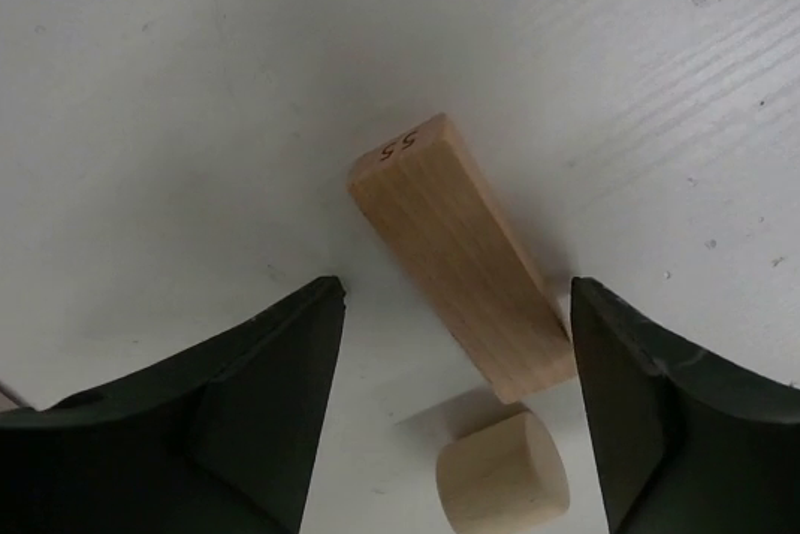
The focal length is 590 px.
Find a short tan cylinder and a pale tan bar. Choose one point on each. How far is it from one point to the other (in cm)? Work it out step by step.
Short tan cylinder: pixel (504, 473), depth ≈ 15.8 cm
Pale tan bar: pixel (459, 250), depth ≈ 13.0 cm
Gap across the image ≈ 6.3 cm
Depth gap = 15.8 − 13.0 = 2.8 cm
Total distance = √(gap across the image² + depth gap²) = √(6.3² + 2.8²) = 6.9 cm
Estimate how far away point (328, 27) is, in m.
0.119
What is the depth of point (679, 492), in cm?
7.2
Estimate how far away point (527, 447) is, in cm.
16.0
